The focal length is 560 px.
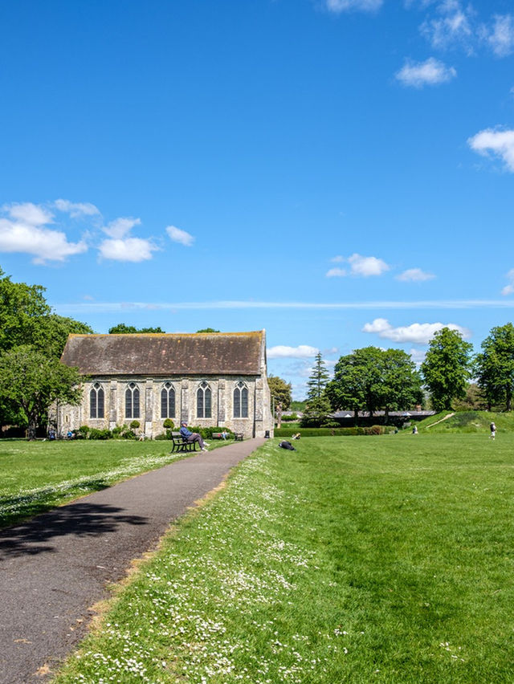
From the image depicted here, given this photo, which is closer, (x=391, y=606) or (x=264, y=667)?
(x=264, y=667)

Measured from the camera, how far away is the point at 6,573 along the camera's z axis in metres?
7.92

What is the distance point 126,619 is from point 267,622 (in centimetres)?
202

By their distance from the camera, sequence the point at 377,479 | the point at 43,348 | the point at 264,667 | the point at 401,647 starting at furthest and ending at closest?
the point at 43,348 → the point at 377,479 → the point at 401,647 → the point at 264,667

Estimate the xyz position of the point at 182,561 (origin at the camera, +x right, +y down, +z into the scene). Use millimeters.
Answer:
(-1210, 3577, 9156)

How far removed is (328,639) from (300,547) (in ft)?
15.0

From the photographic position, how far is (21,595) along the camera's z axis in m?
7.13

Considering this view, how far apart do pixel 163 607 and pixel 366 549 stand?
637 cm

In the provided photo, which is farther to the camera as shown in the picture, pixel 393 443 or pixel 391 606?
pixel 393 443

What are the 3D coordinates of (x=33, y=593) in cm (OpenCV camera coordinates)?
(-287, 323, 721)

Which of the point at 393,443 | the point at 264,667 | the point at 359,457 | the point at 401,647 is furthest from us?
the point at 393,443

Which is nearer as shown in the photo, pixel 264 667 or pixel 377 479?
pixel 264 667

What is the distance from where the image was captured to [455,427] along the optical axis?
220 feet

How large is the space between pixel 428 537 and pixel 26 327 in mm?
57799

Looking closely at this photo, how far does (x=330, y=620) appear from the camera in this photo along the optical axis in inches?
329

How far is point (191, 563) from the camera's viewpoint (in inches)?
361

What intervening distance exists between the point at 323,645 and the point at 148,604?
2.36 m

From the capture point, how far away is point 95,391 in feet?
201

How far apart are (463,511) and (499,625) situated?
7.34 m

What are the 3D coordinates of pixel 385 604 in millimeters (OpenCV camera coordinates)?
(2128, 4329, 9281)

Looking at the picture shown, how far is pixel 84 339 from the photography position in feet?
214

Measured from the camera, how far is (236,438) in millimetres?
52562

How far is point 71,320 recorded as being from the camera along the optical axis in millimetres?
77750
